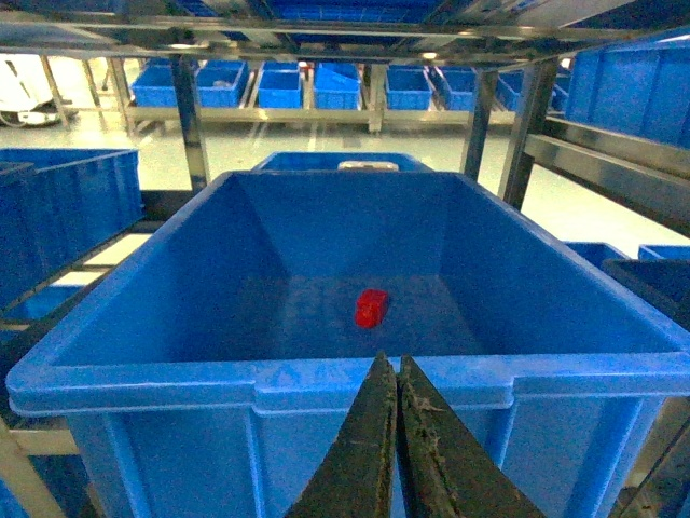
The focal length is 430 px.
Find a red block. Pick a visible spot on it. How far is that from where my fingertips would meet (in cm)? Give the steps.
Where the fingertips would meet: pixel (392, 364), depth ≈ 10.1 cm
Red block: pixel (372, 308), depth ≈ 55.2 cm
Ahead = object depth - fingertip depth = 55.2 - 10.1 = 45.1 cm
Right of the fingertips ≈ 1.4 cm
Down from the fingertips ≈ 3.0 cm
Straight-line distance = √(ahead² + right² + down²) = √(45.1² + 1.4² + 3.0²) = 45.2 cm
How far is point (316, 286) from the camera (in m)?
0.67
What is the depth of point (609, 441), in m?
0.24
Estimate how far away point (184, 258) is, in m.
0.40
